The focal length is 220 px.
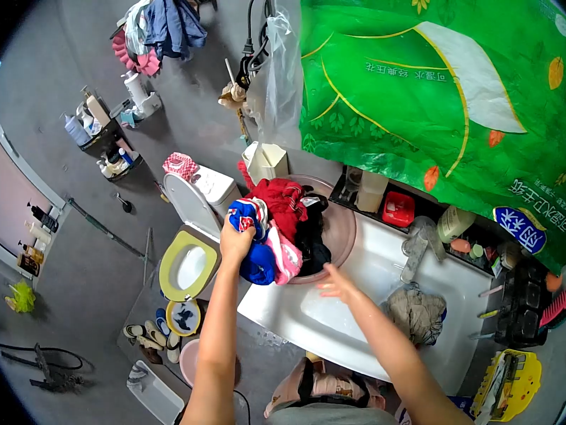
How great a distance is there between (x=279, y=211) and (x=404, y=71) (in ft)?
1.41

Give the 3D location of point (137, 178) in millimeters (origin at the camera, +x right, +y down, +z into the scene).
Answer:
(-878, -202, 1088)

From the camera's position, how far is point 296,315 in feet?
2.03

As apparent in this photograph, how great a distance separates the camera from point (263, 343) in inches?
47.69

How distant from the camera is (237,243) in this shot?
1.440 ft

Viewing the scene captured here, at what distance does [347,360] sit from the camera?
49.2 centimetres

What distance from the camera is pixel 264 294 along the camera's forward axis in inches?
25.18

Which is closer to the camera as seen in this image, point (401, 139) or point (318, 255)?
point (401, 139)

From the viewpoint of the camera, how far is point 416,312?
1.717 feet

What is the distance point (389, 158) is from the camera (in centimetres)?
32.8

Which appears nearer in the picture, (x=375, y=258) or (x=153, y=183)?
(x=375, y=258)

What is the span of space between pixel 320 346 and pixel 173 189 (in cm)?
99.0

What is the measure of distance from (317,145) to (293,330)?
51.1 centimetres

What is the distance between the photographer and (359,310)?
420 mm

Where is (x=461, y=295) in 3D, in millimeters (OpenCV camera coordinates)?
(630, 299, 539)

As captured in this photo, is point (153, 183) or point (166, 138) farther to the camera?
point (153, 183)

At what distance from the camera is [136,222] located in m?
1.31

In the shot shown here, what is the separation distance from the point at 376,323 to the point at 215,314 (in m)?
0.32

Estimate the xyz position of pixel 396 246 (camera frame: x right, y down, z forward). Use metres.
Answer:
(0.382, 0.115, 0.660)

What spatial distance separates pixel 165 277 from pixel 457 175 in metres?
1.39

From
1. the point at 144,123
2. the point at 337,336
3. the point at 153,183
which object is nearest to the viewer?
the point at 337,336

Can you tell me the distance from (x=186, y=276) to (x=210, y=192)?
663mm

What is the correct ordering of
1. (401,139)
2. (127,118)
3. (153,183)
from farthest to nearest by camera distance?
(153,183) → (127,118) → (401,139)
